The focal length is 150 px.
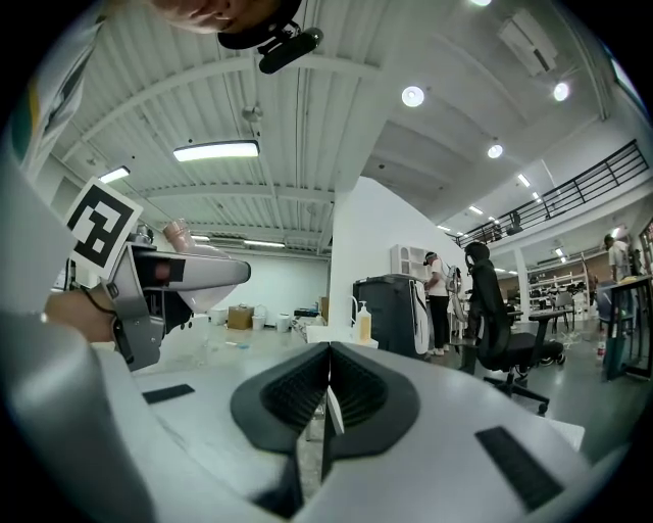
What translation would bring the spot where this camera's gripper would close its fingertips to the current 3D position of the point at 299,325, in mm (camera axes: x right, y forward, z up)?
(-372, 1738, -712)

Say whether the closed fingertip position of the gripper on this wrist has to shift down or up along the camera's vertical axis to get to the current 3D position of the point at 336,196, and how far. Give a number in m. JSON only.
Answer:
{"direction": "up", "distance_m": 1.071}

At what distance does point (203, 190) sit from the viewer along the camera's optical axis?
86.98 inches

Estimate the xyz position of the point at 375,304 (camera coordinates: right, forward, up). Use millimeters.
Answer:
(450, 1437, -393)

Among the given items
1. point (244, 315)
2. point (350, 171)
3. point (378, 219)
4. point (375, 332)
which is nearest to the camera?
point (375, 332)

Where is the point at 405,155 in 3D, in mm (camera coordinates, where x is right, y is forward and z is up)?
(2836, 4725, 4061)

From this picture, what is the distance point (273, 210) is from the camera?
3.201m

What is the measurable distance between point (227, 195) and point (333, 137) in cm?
205.2

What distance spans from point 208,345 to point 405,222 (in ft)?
16.189

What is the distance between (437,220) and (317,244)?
19.702 ft

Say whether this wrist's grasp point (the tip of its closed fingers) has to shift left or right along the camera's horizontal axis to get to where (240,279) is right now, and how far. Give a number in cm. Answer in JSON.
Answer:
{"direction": "left", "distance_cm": 8.6}

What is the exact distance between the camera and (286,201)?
9.366 feet

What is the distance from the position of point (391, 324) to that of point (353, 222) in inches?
54.71

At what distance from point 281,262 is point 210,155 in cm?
399.8

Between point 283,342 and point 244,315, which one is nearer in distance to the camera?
point 283,342

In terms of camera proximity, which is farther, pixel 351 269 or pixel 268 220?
pixel 268 220

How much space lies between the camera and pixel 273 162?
75.25 inches

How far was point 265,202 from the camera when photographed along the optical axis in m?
2.885

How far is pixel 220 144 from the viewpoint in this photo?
1.226 meters

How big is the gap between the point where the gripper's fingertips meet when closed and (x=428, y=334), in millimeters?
1859

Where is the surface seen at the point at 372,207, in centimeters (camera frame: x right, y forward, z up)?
(92.8, 313.1, 121.2)

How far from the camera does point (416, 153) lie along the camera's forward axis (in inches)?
178.63

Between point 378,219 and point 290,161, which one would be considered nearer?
point 290,161

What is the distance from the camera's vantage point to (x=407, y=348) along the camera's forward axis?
126.4 cm

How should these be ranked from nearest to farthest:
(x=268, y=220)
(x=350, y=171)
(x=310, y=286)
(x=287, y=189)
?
(x=350, y=171)
(x=287, y=189)
(x=268, y=220)
(x=310, y=286)

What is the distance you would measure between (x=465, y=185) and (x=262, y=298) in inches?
354.54

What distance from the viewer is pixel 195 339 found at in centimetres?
200.0
